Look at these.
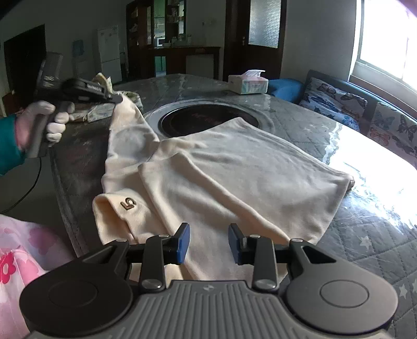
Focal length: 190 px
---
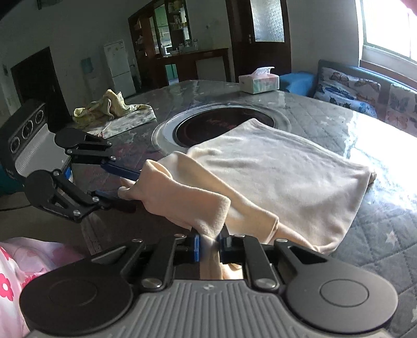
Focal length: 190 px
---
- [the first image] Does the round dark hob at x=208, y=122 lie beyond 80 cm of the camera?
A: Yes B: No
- B
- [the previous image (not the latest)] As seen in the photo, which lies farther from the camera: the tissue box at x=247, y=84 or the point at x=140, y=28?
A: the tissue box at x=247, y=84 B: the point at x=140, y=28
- B
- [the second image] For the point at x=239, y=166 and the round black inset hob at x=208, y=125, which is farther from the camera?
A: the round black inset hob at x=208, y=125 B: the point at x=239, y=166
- A
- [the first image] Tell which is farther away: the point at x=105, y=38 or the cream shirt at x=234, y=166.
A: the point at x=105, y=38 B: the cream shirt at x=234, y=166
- A
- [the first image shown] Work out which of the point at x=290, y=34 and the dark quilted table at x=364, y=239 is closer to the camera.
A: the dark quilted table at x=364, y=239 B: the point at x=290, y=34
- A
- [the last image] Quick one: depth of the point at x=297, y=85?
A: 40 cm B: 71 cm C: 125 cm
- C
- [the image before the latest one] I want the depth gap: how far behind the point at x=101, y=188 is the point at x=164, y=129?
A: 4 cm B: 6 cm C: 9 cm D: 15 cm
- D
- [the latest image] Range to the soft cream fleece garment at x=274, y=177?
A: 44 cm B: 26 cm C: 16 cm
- B
